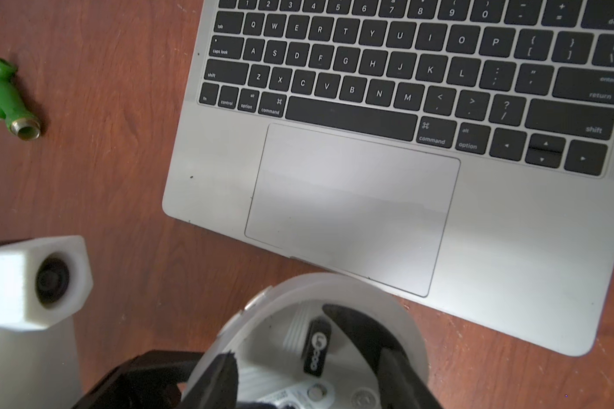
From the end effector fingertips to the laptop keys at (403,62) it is 18.4 cm.
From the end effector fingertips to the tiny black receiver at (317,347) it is 0.7 cm.
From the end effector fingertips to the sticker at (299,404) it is 1.7 cm.
